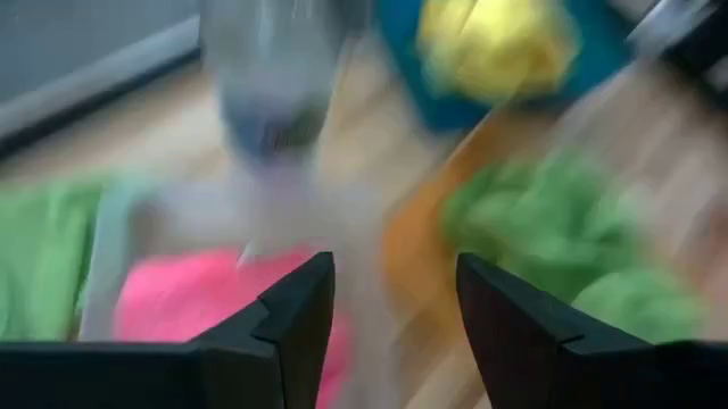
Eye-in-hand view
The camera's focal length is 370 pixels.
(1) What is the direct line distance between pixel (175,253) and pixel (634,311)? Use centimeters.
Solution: Roughly 37.6 cm.
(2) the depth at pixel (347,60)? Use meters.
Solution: Roughly 0.411 m.
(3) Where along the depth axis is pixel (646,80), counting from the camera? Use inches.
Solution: Roughly 19.9 in.
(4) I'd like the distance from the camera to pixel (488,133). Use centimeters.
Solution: Roughly 41.5 cm.
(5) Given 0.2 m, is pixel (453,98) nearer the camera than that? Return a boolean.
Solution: False
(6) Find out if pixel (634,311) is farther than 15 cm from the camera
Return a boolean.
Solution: True
